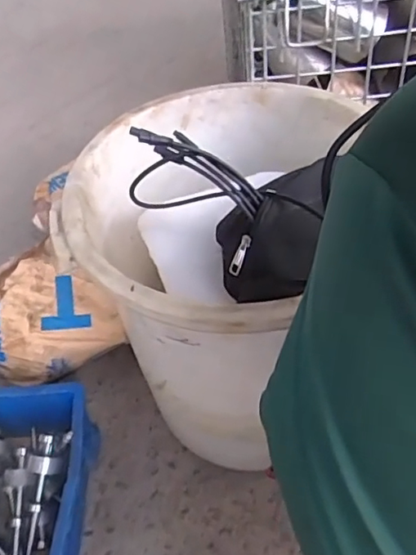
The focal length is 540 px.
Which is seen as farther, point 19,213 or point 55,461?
point 19,213

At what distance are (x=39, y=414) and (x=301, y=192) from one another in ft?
1.747

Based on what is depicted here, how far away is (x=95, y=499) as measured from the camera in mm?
874

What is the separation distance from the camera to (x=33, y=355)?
3.003 feet

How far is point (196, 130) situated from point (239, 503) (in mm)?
564

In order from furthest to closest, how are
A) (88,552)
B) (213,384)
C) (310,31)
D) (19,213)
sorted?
(19,213) > (88,552) > (310,31) > (213,384)

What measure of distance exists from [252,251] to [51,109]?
1219mm

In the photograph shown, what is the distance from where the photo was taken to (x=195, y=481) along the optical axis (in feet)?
2.918

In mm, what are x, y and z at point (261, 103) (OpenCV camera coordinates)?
(76, -254, 754)

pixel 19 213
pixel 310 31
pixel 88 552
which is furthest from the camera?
pixel 19 213

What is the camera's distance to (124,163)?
725 millimetres

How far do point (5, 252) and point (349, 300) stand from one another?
1163 millimetres

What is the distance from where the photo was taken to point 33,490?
30.43 inches

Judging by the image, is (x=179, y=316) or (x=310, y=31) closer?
(x=179, y=316)

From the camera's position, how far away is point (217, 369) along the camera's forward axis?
61.2 cm

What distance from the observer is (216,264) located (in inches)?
24.75

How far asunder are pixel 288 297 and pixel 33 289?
54.4 centimetres

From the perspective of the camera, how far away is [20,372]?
92.7 cm

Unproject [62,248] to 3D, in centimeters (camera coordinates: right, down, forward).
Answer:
(-16.3, -3.5, 59.5)

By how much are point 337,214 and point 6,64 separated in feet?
5.974

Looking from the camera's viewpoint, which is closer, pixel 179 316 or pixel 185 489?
pixel 179 316

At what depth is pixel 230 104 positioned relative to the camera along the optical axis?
2.486ft

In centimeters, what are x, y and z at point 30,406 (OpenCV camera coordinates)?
(-27.5, 19.3, 84.9)
